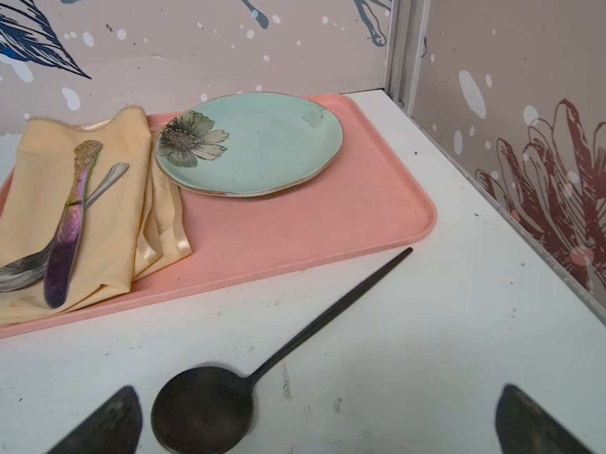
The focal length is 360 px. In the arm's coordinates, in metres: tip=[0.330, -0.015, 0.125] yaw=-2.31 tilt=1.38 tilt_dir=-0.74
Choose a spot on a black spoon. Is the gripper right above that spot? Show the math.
Black spoon: at (201, 419)
Going straight down, the gripper lands: below the picture
Offset right in the picture ≈ -0.062 m
Offset up in the picture ≈ 0.038 m
Picture right, in the arm's axes = (cos(yaw), sin(yaw)) = (cos(-2.31), sin(-2.31)) = (-0.674, -0.739)
Picture up, in the arm's axes = (-sin(yaw), cos(yaw)) = (0.739, -0.674)
Move = offset right · picture right + offset up · picture up = -0.062 · (-0.674, -0.739) + 0.038 · (0.739, -0.674) = (0.070, 0.020) m
Target = tip + move = (0.330, -0.015) + (0.070, 0.020) = (0.400, 0.005) m
Distance to move = √(0.070² + 0.020²) = 0.073 m
Lined up (within 0.02 m)? 0.073 ≥ 0.02, so no
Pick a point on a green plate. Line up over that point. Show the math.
Green plate: at (270, 151)
Going straight down, the gripper lands: below the picture
Offset right in the picture ≈ -0.054 m
Offset up in the picture ≈ 0.293 m
Picture right, in the arm's axes = (cos(yaw), sin(yaw)) = (cos(-2.31), sin(-2.31)) = (-0.674, -0.739)
Picture up, in the arm's axes = (-sin(yaw), cos(yaw)) = (0.739, -0.674)
Move = offset right · picture right + offset up · picture up = -0.054 · (-0.674, -0.739) + 0.293 · (0.739, -0.674) = (0.253, -0.158) m
Target = tip + move = (0.330, -0.015) + (0.253, -0.158) = (0.583, -0.173) m
Distance to move = √(0.253² + (-0.158)²) = 0.298 m
Lined up before the move (within 0.02 m)? 0.298 ≥ 0.02, so no
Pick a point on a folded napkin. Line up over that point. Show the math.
Folded napkin: at (122, 228)
Going straight down, the gripper lands: below the picture
Offset right in the picture ≈ -0.156 m
Offset up in the picture ≈ 0.164 m
Picture right, in the arm's axes = (cos(yaw), sin(yaw)) = (cos(-2.31), sin(-2.31)) = (-0.674, -0.739)
Picture up, in the arm's axes = (-sin(yaw), cos(yaw)) = (0.739, -0.674)
Move = offset right · picture right + offset up · picture up = -0.156 · (-0.674, -0.739) + 0.164 · (0.739, -0.674) = (0.226, 0.005) m
Target = tip + move = (0.330, -0.015) + (0.226, 0.005) = (0.556, -0.010) m
Distance to move = √(0.226² + 0.005²) = 0.226 m
Lined up before the move (within 0.02 m)? 0.226 ≥ 0.02, so no
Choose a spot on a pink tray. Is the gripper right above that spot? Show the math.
Pink tray: at (363, 217)
Going straight down, the gripper lands: below the picture
Offset right in the picture ≈ 0.039 m
Offset up in the picture ≈ 0.201 m
Picture right, in the arm's axes = (cos(yaw), sin(yaw)) = (cos(-2.31), sin(-2.31)) = (-0.674, -0.739)
Picture up, in the arm's axes = (-sin(yaw), cos(yaw)) = (0.739, -0.674)
Move = offset right · picture right + offset up · picture up = 0.039 · (-0.674, -0.739) + 0.201 · (0.739, -0.674) = (0.122, -0.164) m
Target = tip + move = (0.330, -0.015) + (0.122, -0.164) = (0.452, -0.179) m
Distance to move = √(0.122² + (-0.164)²) = 0.204 m
Lined up (within 0.02 m)? 0.204 ≥ 0.02, so no
